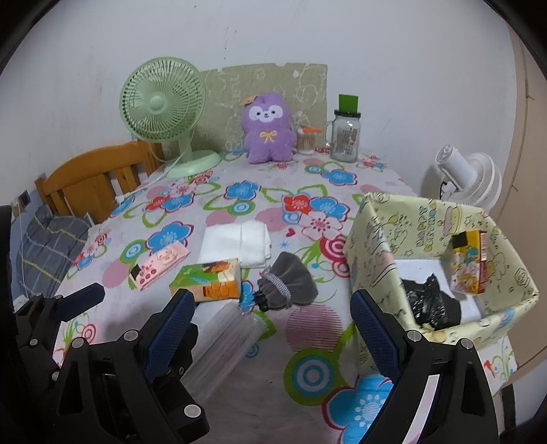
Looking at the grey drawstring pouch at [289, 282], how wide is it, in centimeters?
The grey drawstring pouch at [289, 282]: about 5.2cm.
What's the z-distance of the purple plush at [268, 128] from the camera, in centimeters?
I'd say 49.0cm.
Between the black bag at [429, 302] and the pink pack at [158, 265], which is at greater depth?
The pink pack is farther.
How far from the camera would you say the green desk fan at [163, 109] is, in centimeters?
Roughly 35.5cm from the viewpoint.
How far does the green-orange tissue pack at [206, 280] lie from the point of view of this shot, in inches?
Somewhere near 7.7in.
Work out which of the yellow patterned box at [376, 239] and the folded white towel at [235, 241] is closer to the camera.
The yellow patterned box, I think.
